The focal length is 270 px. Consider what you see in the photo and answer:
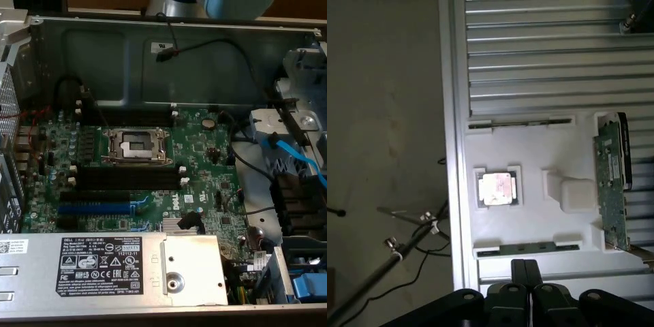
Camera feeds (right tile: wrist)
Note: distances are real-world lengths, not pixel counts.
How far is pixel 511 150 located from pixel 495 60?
5.17 inches

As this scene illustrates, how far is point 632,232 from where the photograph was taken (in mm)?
370

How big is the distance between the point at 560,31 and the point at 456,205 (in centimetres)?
28.8

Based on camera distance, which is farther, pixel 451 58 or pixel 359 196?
pixel 359 196

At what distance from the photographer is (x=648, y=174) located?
370 mm

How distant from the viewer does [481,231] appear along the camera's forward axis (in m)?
0.372

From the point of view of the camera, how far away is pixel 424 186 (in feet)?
4.082

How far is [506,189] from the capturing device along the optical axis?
0.357m

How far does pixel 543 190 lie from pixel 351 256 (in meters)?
1.221

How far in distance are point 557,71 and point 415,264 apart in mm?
1140

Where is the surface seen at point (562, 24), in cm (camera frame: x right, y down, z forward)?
(10.2, -19.9, 37.7)

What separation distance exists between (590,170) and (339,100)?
129.9 centimetres

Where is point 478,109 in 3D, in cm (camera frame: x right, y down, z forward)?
(-1.7, -7.7, 38.2)

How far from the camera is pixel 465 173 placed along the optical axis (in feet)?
1.249

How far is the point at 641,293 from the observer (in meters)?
0.367

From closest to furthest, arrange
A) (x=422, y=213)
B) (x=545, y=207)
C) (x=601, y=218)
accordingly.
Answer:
(x=601, y=218) → (x=545, y=207) → (x=422, y=213)

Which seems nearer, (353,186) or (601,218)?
(601,218)

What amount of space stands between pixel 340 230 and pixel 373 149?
40.9 cm

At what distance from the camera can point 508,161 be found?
37.0cm

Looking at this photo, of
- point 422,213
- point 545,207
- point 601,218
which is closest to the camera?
point 601,218

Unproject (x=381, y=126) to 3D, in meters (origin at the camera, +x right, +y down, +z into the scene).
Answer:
(-0.508, -0.173, 1.273)

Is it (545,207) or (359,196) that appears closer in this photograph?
(545,207)

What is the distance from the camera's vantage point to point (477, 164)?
37.2cm
